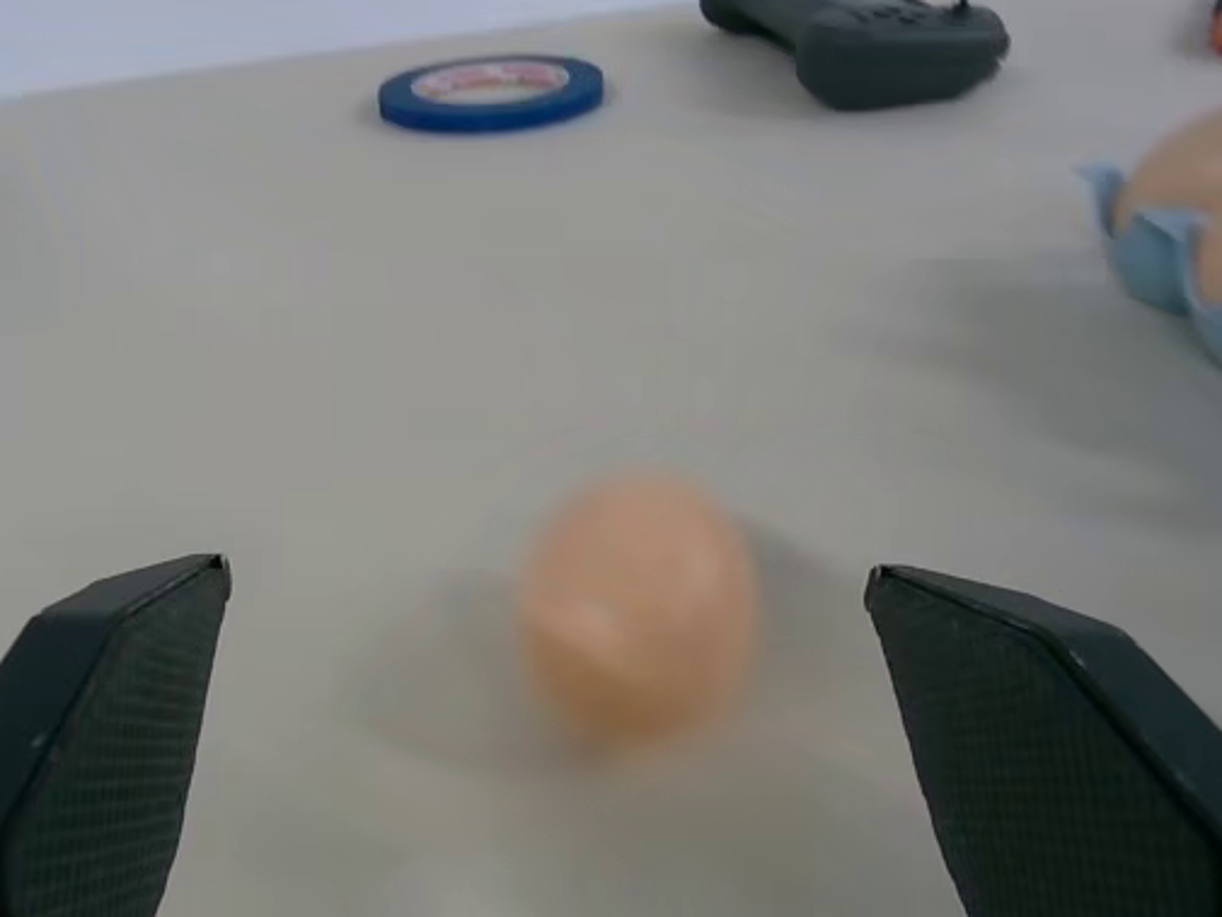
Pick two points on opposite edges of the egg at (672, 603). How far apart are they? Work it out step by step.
Real size ≈ 4.0 cm
Endpoints: (518, 629), (757, 589)
Size in the image = √((757 - 518)² + (629 - 589)²) = 242 px
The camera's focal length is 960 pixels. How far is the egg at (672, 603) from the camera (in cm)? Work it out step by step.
Depth = focal length × real size / size in the image = 960 × 4.0 / 242 = 15.9 cm
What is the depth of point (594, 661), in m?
0.149
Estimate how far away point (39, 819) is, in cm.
6.1
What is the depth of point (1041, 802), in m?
0.072
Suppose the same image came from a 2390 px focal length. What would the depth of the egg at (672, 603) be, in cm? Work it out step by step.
Depth = focal length × real size / size in the image = 2390 × 4.0 / 242 = 39.5 cm
